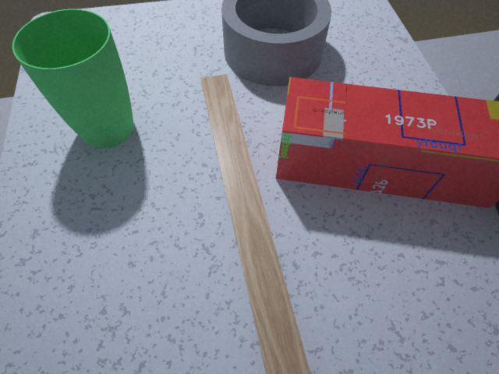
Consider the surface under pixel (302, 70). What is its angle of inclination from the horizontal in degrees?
90

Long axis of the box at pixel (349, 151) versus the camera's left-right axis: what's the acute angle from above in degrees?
9

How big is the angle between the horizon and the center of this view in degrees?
59

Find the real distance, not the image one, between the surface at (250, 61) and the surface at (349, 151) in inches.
5.5

